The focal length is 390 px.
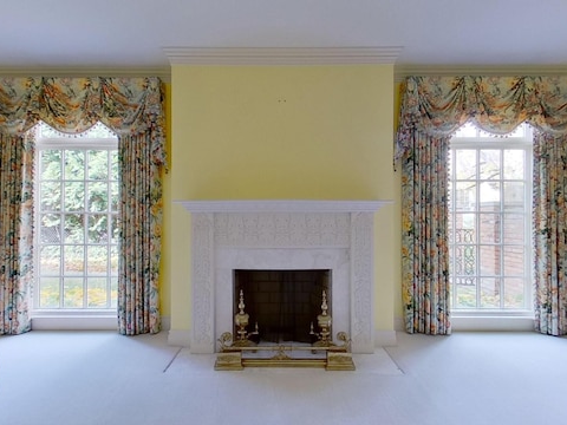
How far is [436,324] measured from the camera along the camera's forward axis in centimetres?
365

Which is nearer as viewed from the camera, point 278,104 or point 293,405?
point 293,405

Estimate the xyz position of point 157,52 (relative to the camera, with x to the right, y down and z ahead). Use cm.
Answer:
(-110, -139, 334)

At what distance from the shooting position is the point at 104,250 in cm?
392

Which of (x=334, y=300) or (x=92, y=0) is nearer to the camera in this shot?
(x=92, y=0)

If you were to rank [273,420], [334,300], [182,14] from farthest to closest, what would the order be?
[334,300]
[182,14]
[273,420]

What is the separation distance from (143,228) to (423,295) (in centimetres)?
273

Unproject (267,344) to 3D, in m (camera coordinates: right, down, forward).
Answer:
(-0.13, 1.09, 3.17)

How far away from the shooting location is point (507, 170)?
13.0ft

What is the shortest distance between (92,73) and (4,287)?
2.20 meters

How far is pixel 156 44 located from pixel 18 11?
95 cm

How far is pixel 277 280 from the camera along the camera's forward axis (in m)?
3.36

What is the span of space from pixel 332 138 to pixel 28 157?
2902 millimetres

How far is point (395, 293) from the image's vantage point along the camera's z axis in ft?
12.4

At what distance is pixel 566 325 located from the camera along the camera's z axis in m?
3.68

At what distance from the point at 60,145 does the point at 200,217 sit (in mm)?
1861

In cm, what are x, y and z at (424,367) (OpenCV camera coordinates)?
(106, 117, 293)

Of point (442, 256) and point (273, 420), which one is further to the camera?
point (442, 256)

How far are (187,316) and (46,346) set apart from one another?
4.06ft

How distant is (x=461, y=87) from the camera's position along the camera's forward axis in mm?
3598

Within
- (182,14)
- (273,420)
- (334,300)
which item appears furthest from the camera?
(334,300)

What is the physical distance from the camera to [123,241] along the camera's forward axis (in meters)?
3.62

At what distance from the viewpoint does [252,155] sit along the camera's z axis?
3380 mm
